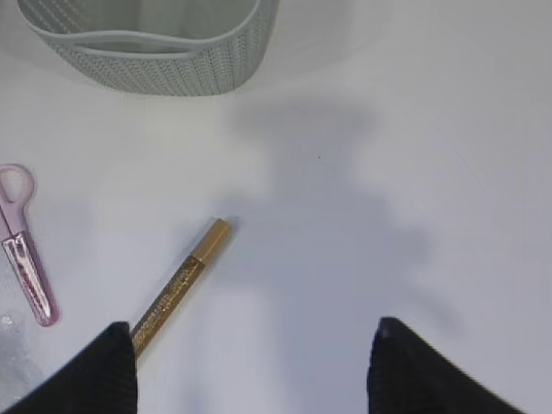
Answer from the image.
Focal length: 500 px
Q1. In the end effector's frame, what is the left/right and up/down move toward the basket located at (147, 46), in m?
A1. left 0.055 metres, up 0.047 metres

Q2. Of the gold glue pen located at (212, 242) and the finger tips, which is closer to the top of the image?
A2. the gold glue pen located at (212, 242)

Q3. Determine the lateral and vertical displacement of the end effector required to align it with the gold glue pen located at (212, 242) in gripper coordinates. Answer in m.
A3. left 0.022 metres, down 0.077 metres

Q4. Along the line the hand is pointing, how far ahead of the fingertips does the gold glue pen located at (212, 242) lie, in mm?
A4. about 207 millimetres

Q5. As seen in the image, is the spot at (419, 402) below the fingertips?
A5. yes

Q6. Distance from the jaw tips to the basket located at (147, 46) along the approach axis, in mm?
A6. about 214 millimetres

